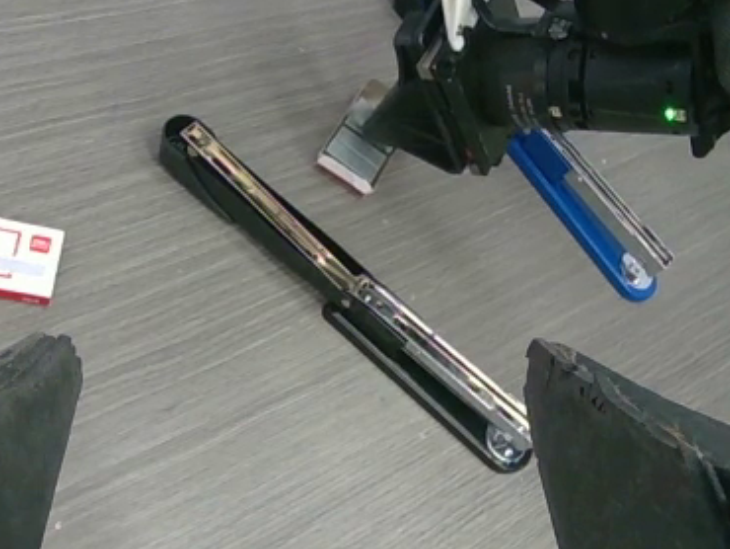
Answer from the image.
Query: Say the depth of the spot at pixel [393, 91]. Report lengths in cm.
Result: Looks like 44.0 cm.
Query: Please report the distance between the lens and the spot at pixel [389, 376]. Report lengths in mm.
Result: Maybe 457 mm.
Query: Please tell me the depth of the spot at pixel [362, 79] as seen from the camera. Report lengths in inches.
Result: Roughly 21.0 in from the viewpoint.
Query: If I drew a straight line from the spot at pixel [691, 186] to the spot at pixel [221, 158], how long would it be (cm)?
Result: ~40.1 cm
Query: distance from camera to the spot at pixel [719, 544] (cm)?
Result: It's about 8.3 cm away.
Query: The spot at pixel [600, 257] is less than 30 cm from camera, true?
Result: no
